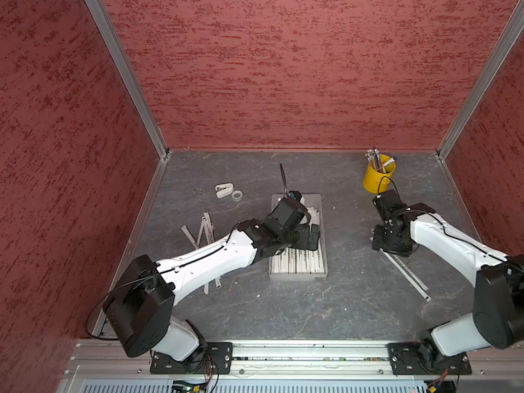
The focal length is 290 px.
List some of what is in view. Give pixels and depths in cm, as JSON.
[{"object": "pens in yellow cup", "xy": [372, 155], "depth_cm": 97.7}, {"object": "aluminium front rail", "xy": [521, 358], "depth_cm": 77.5}]
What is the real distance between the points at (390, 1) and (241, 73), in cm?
49.8
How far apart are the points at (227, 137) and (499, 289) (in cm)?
103.2
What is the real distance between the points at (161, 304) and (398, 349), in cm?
64.1
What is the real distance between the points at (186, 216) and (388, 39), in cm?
88.1
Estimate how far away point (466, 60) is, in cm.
96.1
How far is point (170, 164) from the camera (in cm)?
120.1
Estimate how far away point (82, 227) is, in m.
0.79
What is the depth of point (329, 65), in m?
0.96
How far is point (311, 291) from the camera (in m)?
0.87
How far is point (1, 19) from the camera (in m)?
0.57
